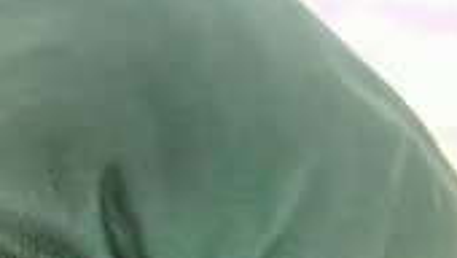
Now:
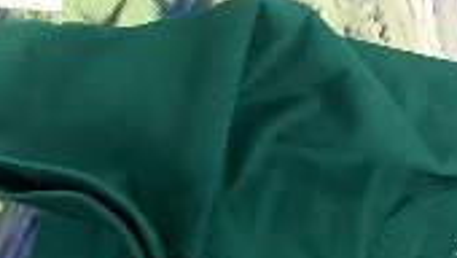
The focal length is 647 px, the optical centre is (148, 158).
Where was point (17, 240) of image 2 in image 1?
out of view
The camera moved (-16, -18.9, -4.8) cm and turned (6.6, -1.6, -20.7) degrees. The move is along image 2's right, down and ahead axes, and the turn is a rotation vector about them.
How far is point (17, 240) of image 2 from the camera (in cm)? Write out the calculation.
Match in image 1: out of view, so can't triangulate
Depth by eye ≈ 27.2 cm
